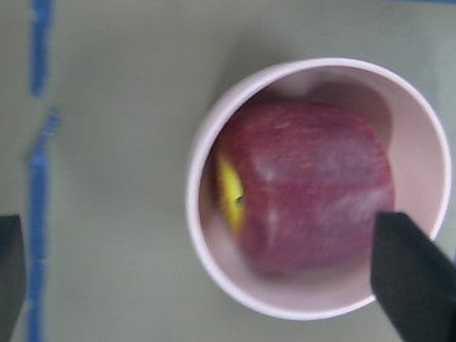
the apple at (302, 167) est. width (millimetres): 75
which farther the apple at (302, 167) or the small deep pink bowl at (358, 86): small deep pink bowl
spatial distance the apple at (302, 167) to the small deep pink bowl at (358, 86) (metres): 0.061
